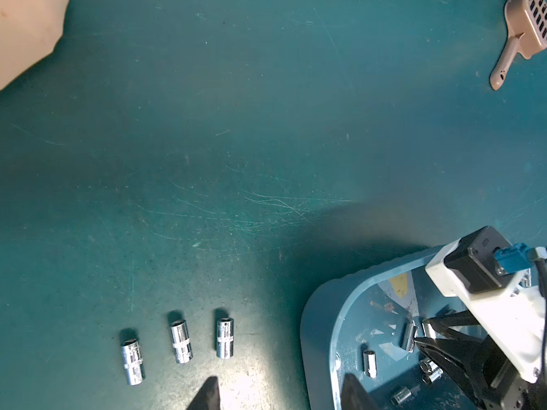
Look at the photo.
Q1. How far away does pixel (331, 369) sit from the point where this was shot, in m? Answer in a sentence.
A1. The range from the camera to pixel (331, 369) is 0.174 m.

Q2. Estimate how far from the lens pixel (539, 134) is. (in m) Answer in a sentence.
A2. In this image, the depth of pixel (539, 134) is roughly 0.413 m.

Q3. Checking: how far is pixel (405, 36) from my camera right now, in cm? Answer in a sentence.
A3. The range from the camera to pixel (405, 36) is 30.4 cm.

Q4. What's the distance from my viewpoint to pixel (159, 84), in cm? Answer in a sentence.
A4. The camera sees pixel (159, 84) at a depth of 20.0 cm.

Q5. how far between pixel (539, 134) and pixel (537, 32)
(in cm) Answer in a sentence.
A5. The direct distance between pixel (539, 134) and pixel (537, 32) works out to 13.6 cm.

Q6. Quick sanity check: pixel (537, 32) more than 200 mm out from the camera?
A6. yes

